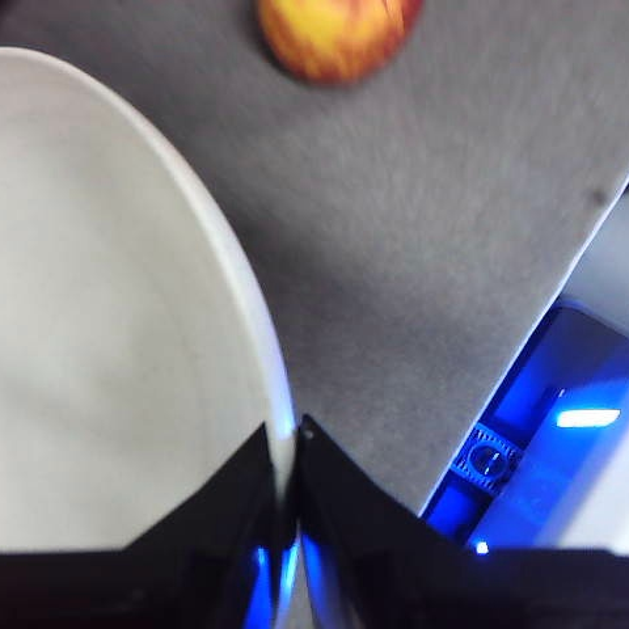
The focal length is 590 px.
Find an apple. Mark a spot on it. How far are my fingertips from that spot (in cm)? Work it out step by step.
Where the fingertips would meet: pixel (288, 435), depth ≈ 13.3 cm
Apple: pixel (326, 39), depth ≈ 23.9 cm
Ahead = object depth - fingertip depth = 23.9 - 13.3 = 10.6 cm
Right of the fingertips ≈ 1.5 cm
Down from the fingertips ≈ -13.7 cm
Distance = sqrt(ahead^2 + right^2 + down^2) = sqrt(10.6^2 + 1.5^2 + (-13.7)^2) = 17.4 cm
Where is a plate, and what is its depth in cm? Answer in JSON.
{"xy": [71, 347], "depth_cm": 18.4}
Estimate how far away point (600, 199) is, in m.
0.264
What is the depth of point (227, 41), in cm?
30.5
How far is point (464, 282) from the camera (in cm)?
27.0
